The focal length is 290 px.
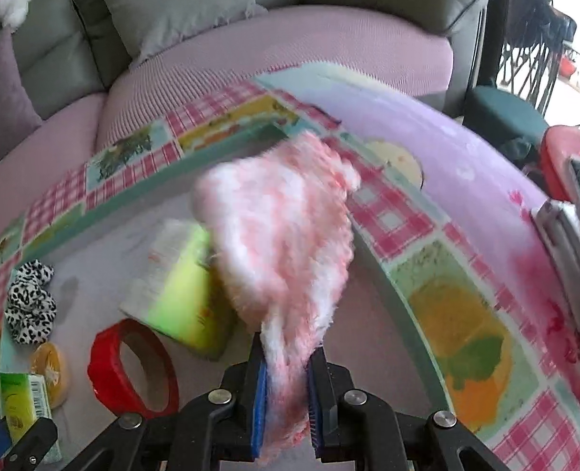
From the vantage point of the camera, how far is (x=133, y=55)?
596 millimetres

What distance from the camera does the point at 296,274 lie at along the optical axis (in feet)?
0.394

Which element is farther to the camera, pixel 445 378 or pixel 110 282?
pixel 110 282

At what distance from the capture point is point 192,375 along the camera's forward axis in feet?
0.459

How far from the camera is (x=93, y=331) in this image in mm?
168

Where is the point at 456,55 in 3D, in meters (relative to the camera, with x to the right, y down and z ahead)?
(0.428, -0.479, 0.562)

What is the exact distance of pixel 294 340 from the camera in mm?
105

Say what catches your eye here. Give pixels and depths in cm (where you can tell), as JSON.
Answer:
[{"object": "tissue pack", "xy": [22, 397]}, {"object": "yellow-green box", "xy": [183, 290], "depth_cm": 10.6}, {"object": "fluffy pink-and-white cloth", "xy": [283, 243], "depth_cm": 12.9}]

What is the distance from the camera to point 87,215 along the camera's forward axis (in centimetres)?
20.5

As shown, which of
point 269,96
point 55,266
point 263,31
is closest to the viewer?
point 55,266

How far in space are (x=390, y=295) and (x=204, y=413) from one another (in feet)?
0.313

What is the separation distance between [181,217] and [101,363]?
133mm

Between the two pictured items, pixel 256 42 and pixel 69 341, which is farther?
pixel 256 42

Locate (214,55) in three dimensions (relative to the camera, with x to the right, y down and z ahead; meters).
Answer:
(-0.140, -0.350, 0.474)

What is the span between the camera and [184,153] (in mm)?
273

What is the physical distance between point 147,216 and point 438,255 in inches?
8.52

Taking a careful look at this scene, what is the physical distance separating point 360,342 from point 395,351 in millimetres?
19

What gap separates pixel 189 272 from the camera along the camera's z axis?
0.108 meters
